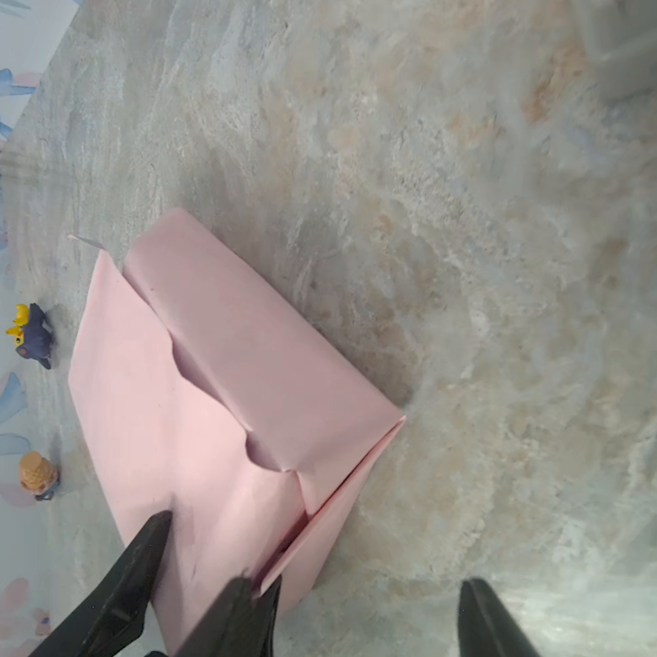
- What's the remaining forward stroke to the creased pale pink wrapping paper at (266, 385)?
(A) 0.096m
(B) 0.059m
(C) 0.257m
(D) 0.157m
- (A) 0.096m
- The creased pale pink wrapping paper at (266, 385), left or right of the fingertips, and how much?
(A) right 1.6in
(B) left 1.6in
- (B) left 1.6in
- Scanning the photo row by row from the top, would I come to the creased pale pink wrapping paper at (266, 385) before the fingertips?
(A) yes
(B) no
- (A) yes
